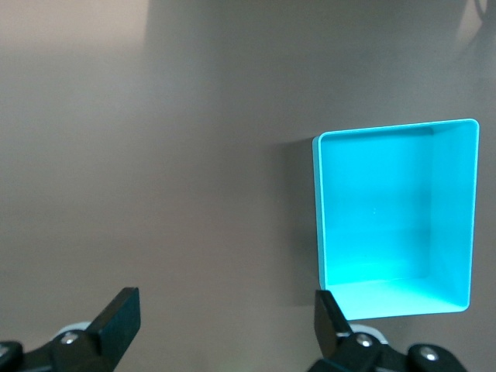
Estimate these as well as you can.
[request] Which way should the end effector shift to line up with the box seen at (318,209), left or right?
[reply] right
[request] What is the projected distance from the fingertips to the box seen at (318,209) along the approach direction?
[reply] 14.8 in
